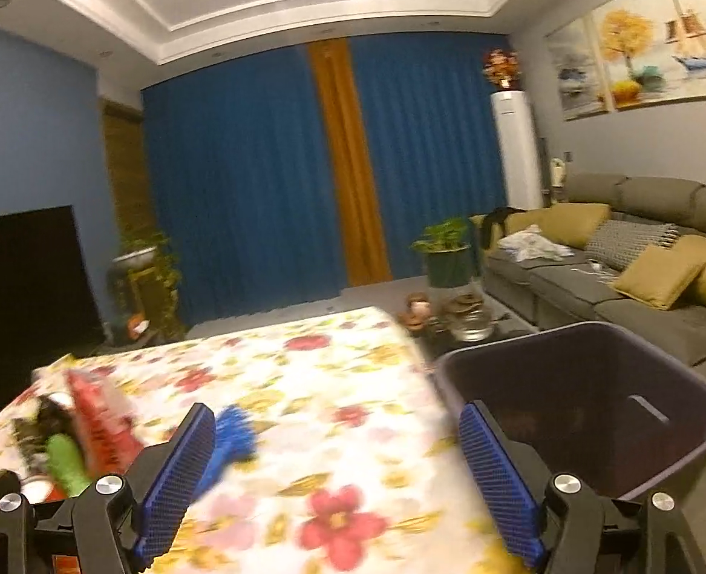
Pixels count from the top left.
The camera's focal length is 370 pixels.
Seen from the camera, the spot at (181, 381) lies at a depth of 52.5 centimetres.
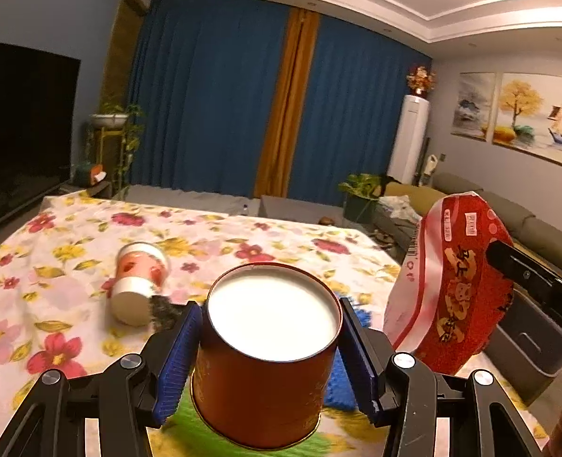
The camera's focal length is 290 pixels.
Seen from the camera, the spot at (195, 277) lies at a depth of 39.9 centimetres.
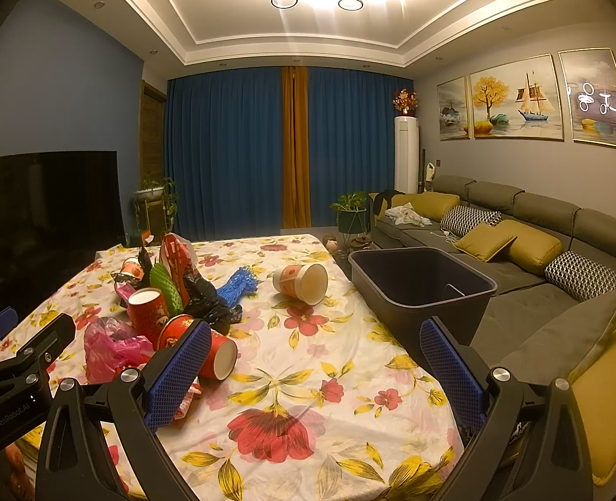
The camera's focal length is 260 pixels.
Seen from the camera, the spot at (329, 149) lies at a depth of 334.7 centimetres.
